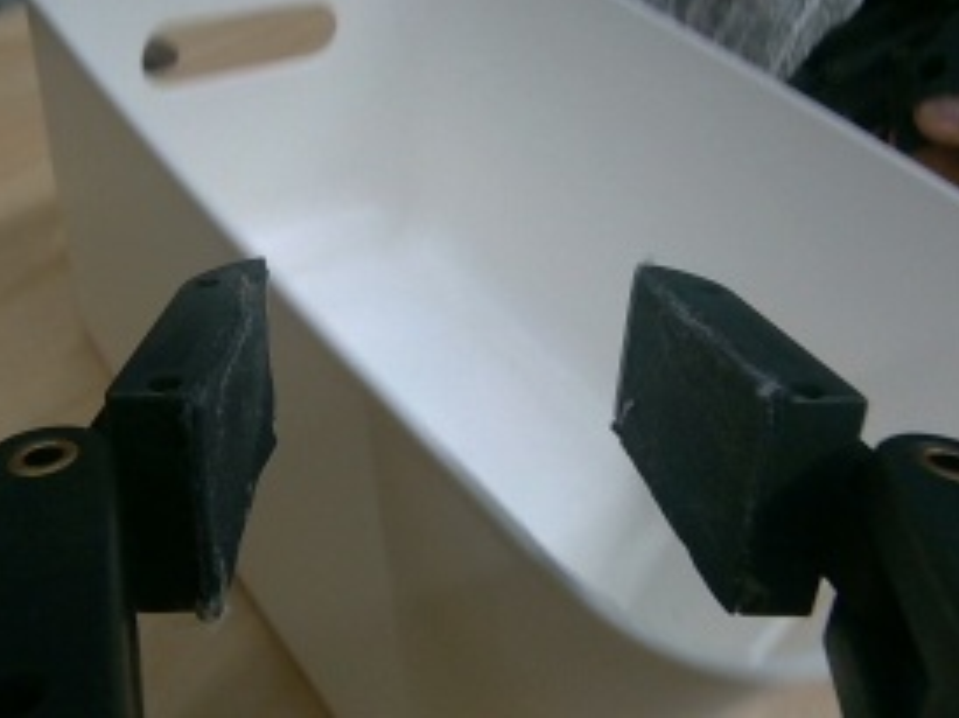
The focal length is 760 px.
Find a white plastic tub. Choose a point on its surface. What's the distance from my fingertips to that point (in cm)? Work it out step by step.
Where the fingertips would meet: at (442, 349), depth ≈ 11.4 cm
White plastic tub: at (505, 145), depth ≈ 32.7 cm
Forward = object depth - fingertip depth = 32.7 - 11.4 = 21.3 cm
Right of the fingertips ≈ 4.5 cm
Down from the fingertips ≈ -7.3 cm
Total distance = sqrt(forward^2 + right^2 + down^2) = sqrt(21.3^2 + 4.5^2 + (-7.3)^2) = 23.0 cm
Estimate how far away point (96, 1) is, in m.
0.251
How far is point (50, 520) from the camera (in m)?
0.061
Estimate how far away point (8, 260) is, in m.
0.325
